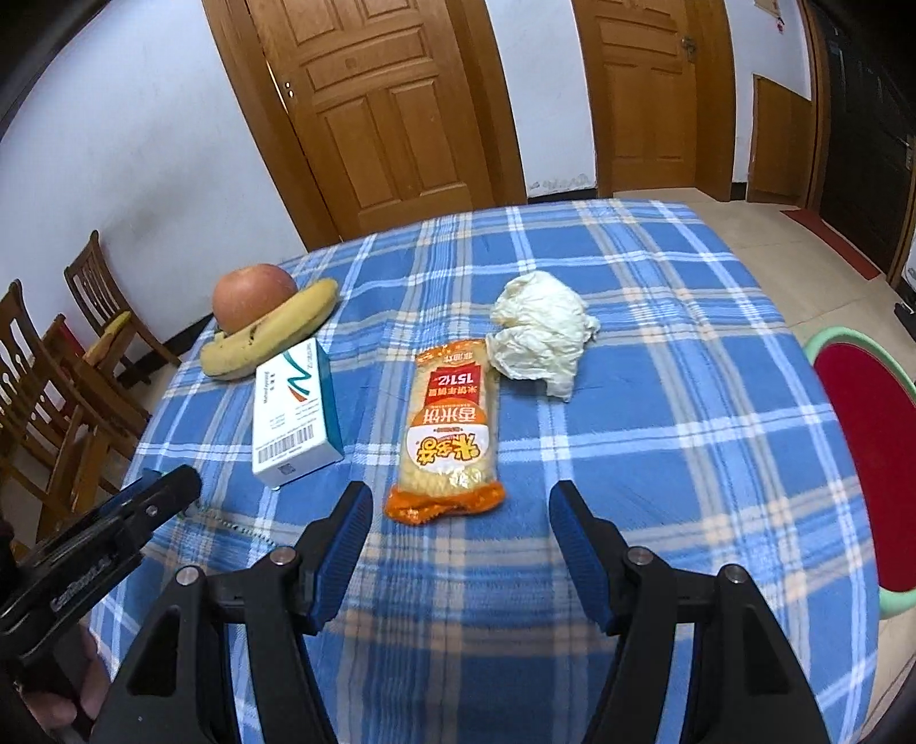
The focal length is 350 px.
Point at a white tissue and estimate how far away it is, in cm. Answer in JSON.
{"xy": [545, 324], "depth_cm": 15.2}
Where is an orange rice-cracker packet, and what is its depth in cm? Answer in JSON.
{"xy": [446, 471], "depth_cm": 13.7}
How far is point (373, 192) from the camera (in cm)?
143.5
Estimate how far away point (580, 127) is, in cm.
110.5
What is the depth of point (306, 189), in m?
1.24
